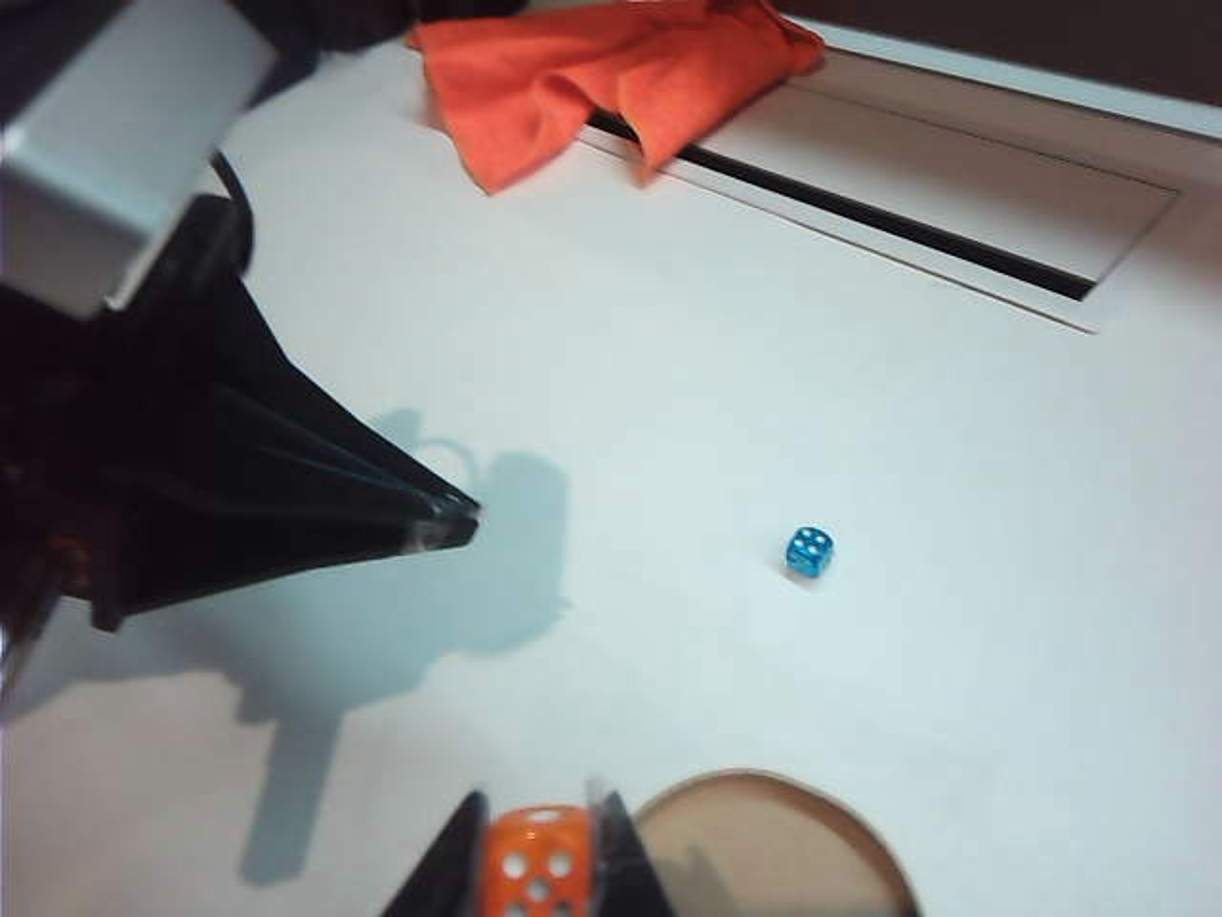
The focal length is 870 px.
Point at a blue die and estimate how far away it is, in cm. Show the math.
Position in the image: (808, 554)
Edge pixels: (799, 571), (820, 530)
Size in pixels = sqrt((820 - 799)^2 + (571 - 530)^2) = 46 px
Real size: about 1.5 cm
Depth = focal length * real size / size in pixels = 870 * 1.5 / 46 = 28.4 cm
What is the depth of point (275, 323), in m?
0.420
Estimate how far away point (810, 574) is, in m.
0.279
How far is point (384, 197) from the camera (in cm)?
48.6
